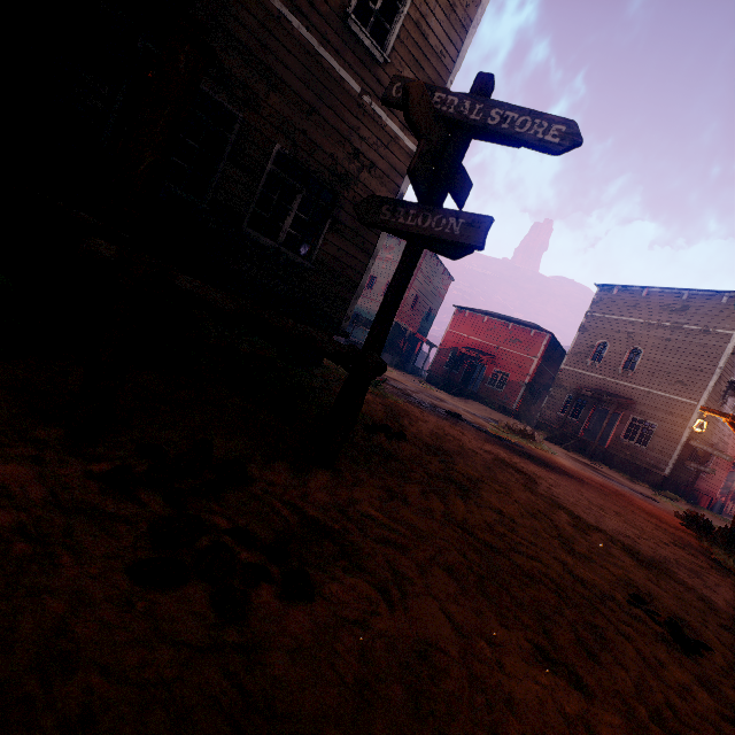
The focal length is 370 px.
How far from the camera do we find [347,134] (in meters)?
6.66

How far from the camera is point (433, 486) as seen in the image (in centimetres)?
347

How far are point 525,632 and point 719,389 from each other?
2504cm

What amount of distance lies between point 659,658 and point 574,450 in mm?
21484

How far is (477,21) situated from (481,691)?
10.4 meters

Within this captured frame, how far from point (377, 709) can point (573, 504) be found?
561 centimetres

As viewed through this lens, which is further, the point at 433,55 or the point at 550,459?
the point at 550,459

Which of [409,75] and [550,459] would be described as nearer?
[409,75]

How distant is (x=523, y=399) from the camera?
2792 cm

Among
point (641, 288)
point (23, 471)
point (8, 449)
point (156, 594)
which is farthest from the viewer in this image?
point (641, 288)

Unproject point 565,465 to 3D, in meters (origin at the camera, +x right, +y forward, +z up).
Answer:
(6.26, 11.62, -3.10)

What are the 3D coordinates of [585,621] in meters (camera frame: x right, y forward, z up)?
(1.28, 2.17, -1.50)

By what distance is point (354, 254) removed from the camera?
295 inches

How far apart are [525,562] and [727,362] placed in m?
24.0

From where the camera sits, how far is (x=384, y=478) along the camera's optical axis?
3.01 m

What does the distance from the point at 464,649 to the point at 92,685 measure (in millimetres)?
1284

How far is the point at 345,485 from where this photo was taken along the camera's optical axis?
2.56 meters

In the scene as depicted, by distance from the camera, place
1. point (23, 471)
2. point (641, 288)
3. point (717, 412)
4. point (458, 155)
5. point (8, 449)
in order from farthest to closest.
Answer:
point (641, 288)
point (717, 412)
point (458, 155)
point (8, 449)
point (23, 471)

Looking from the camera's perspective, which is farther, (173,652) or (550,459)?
(550,459)

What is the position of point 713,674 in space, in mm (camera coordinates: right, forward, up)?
(2037, 2162, -1807)

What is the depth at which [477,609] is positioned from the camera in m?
1.79

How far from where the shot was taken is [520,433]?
45.8ft

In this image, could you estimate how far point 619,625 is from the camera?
89.6 inches
